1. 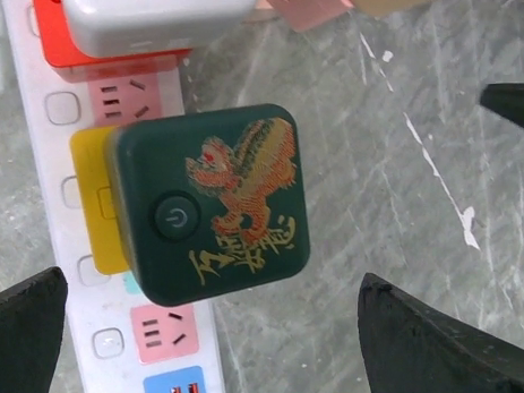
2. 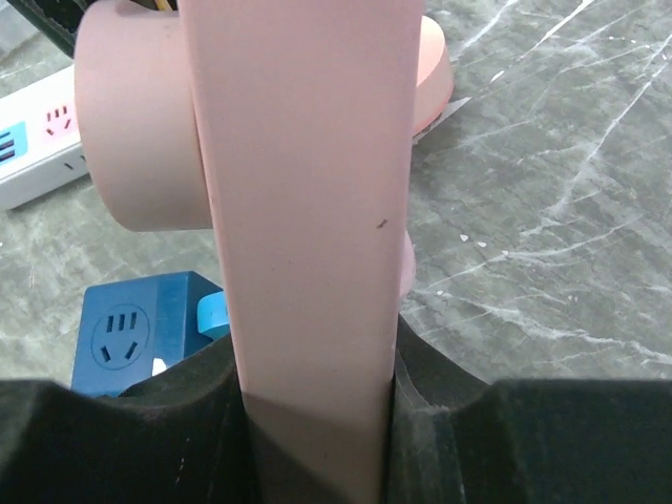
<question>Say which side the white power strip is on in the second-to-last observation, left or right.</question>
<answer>left</answer>
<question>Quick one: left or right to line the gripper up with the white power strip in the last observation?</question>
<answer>left</answer>
